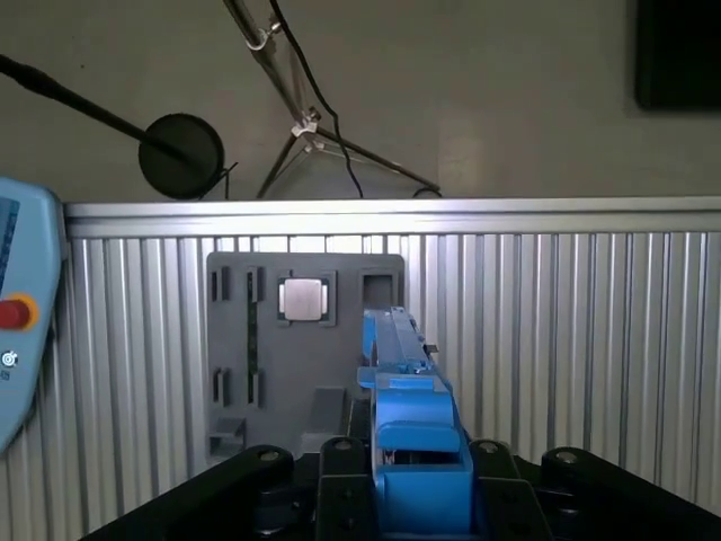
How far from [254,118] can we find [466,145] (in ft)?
2.007

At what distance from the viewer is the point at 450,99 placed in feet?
4.166

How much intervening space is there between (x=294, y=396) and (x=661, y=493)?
0.407 m

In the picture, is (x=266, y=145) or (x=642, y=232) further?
(x=266, y=145)

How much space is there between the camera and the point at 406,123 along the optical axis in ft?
4.167

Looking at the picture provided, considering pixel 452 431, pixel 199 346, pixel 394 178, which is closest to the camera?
pixel 452 431

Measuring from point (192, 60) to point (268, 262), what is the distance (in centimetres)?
106.9

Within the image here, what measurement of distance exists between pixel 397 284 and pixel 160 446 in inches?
12.18

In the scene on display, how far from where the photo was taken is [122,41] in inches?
49.47

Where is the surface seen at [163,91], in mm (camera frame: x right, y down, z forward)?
(-559, -527, 1262)

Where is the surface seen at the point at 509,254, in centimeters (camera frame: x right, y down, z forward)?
(16.0, -2.4, 47.5)

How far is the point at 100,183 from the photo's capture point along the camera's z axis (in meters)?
1.280

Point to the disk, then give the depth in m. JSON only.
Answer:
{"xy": [397, 365], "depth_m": 0.142}

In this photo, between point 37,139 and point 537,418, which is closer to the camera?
point 537,418

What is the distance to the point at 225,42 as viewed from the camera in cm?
125.9

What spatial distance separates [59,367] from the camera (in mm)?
475

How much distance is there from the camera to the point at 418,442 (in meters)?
0.108

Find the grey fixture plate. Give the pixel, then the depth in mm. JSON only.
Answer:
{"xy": [231, 339], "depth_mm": 465}

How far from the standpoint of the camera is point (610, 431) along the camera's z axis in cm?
48.2
